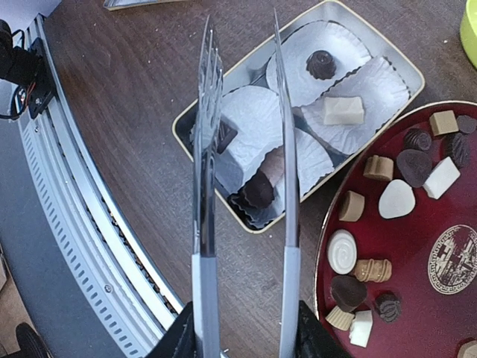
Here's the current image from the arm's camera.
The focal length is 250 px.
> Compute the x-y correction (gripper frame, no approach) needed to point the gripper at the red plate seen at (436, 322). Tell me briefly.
Shift 195 millimetres to the right and 117 millimetres down.
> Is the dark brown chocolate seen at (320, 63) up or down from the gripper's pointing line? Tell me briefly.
Move the gripper up.
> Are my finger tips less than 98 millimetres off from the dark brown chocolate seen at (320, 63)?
No.
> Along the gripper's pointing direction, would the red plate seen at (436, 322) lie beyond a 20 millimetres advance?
Yes.
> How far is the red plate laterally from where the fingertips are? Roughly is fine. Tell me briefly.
195 millimetres to the right or so.
